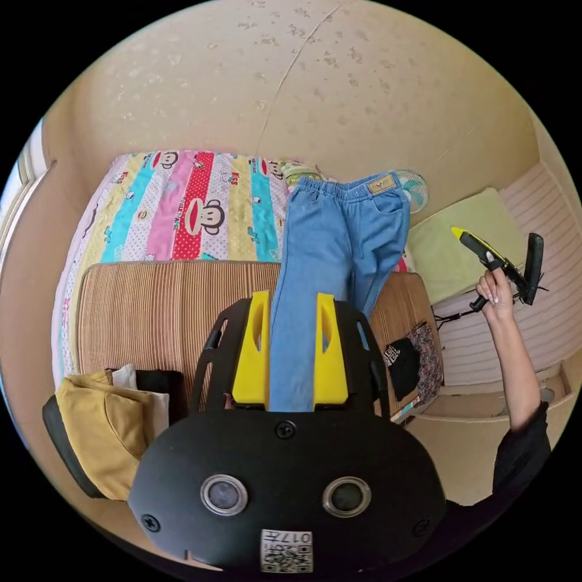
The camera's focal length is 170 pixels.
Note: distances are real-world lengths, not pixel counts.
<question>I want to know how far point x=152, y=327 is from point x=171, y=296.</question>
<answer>127 millimetres.</answer>
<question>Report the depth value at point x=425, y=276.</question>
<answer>1623 millimetres.</answer>
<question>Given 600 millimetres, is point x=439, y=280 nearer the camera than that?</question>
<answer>No.</answer>
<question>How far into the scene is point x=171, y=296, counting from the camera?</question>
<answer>505 millimetres.</answer>
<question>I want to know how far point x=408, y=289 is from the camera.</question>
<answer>1045 millimetres.</answer>
